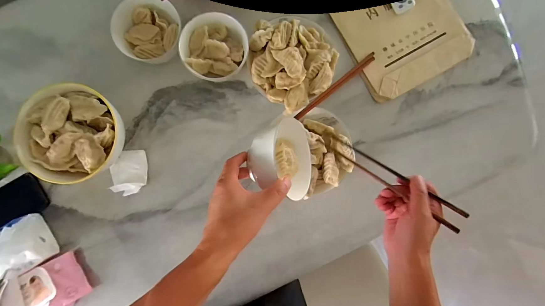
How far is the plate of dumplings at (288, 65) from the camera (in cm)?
48.5
